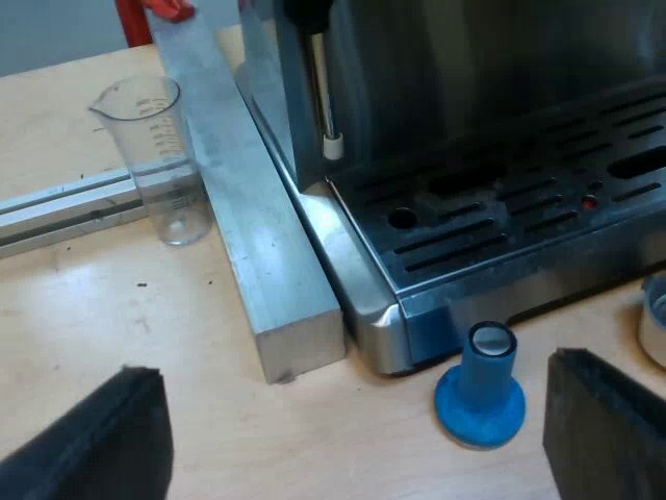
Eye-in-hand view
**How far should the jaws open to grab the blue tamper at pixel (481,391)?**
around 4.8 cm

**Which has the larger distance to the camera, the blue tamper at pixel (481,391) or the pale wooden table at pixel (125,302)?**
the pale wooden table

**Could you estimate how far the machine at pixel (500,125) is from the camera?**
around 45.1 cm

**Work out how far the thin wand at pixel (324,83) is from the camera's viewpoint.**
around 37.0 cm

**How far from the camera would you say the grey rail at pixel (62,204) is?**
around 46.9 cm

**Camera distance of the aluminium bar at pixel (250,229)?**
around 40.6 cm

